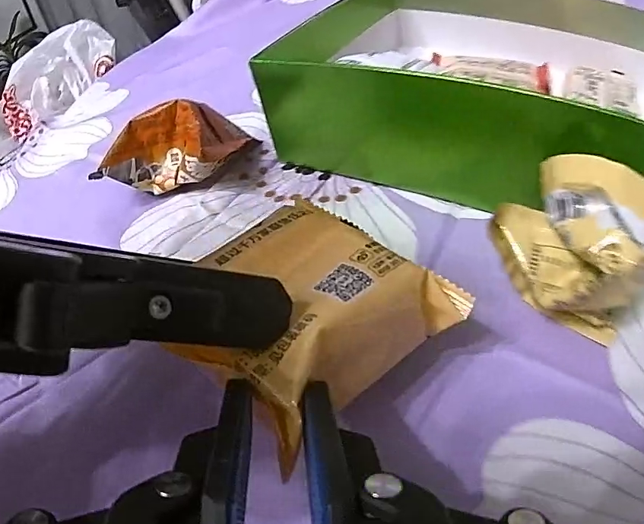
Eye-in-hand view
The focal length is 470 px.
Of the white plastic bag located at column 58, row 77 and the spot at column 436, row 122, nearest the camera position is the spot at column 436, row 122.
Of the spot at column 245, row 185 and the spot at column 35, row 427, nearest the camera position is the spot at column 35, row 427.
Of the spot at column 150, row 436 and the spot at column 87, row 366, nearest the camera position is the spot at column 150, row 436.
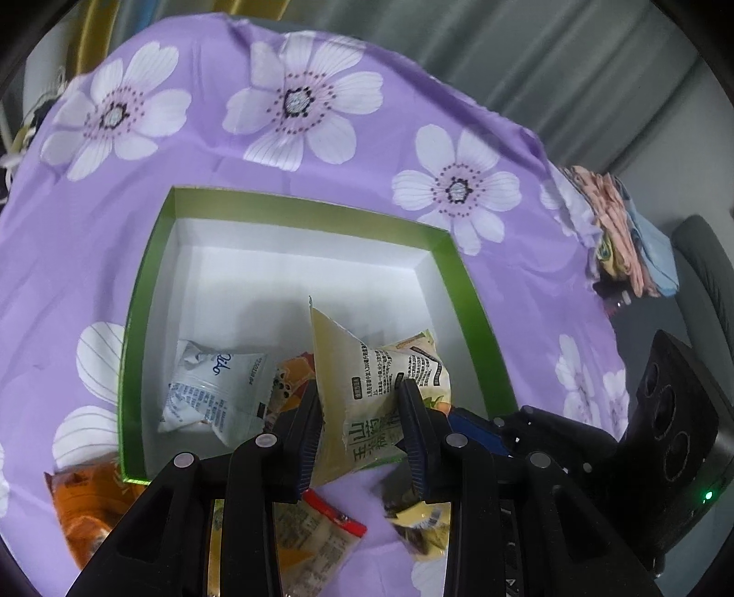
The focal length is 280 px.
Of the purple flowered cloth located at column 220, row 152 and the spot at column 201, row 251, nearest the camera position is the spot at column 201, row 251.
Of the spot at column 313, row 76 and the spot at column 253, row 391, nearest the camera position is the spot at column 253, row 391.
Of the spot at column 526, row 187 and the green box located at column 477, row 317, nearest the camera position is the green box located at column 477, row 317.
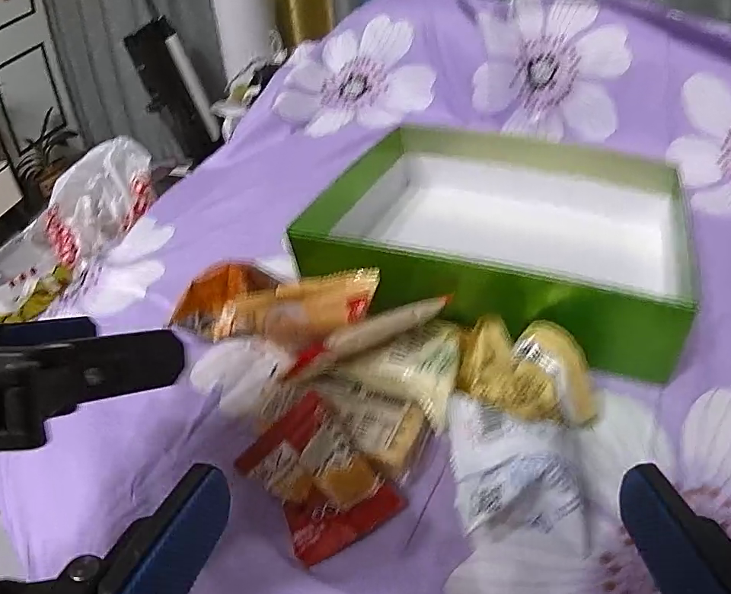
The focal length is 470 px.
Of the snacks located at column 383, row 371 and the white packet located at column 512, row 470, nearest the camera position is the white packet.
Of the spot at column 68, row 370 and the spot at column 532, row 444, nearest the camera position is the spot at column 68, row 370.
